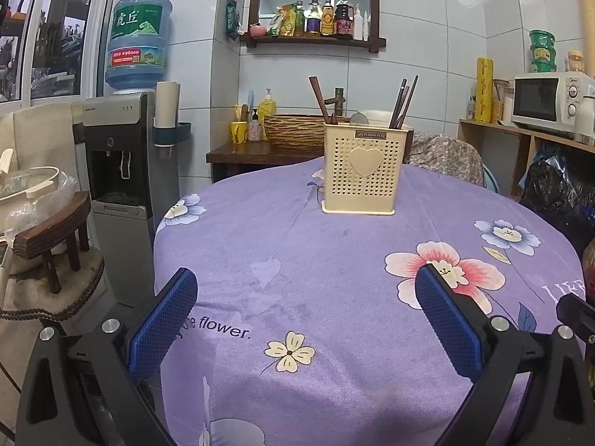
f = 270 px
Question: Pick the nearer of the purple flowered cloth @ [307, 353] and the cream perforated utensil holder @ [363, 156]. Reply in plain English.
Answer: The purple flowered cloth sits closer.

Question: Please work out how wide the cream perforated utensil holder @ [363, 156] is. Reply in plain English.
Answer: Somewhere near 132 millimetres.

